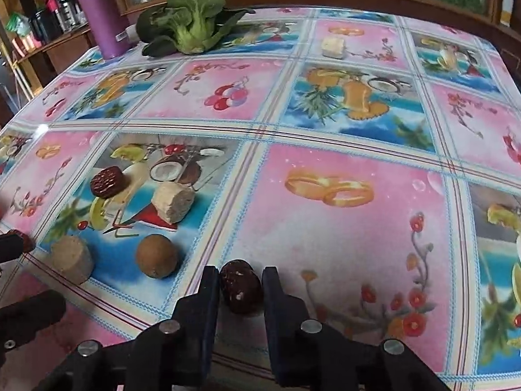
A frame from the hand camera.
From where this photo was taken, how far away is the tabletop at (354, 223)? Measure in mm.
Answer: 142 mm
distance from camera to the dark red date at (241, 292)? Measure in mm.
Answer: 113 mm
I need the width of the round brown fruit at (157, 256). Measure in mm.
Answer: 24 mm
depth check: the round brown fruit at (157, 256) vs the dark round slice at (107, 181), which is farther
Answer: the dark round slice
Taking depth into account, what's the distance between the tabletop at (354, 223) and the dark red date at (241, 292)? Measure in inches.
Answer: 2.9 in
